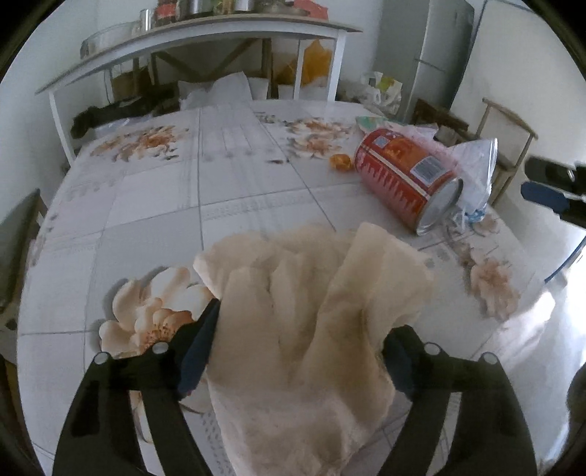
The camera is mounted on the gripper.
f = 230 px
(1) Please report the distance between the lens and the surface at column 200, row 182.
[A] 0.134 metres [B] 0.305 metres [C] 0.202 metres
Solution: C
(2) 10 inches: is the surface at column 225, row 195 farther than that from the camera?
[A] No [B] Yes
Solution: A
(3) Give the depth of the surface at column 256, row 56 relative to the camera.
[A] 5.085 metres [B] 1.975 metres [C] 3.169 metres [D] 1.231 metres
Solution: D
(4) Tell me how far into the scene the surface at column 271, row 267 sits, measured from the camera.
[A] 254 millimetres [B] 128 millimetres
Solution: B
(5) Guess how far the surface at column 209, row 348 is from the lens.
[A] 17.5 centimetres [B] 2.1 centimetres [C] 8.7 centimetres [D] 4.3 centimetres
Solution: C
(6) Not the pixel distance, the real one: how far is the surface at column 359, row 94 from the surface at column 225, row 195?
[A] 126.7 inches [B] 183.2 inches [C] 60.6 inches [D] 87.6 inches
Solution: C
